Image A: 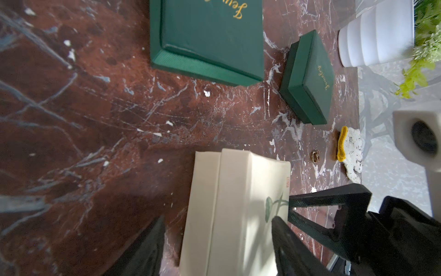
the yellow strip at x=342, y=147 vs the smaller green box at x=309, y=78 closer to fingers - the smaller green box
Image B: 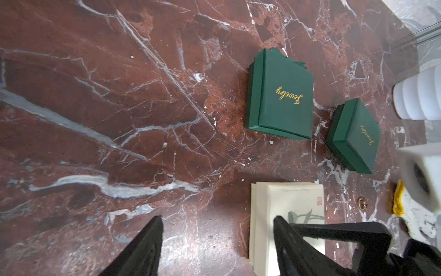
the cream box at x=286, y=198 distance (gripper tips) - 103mm
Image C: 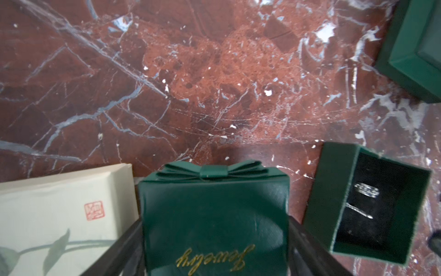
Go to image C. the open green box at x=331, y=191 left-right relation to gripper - right
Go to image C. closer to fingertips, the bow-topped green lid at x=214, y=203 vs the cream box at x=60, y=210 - the bow-topped green lid
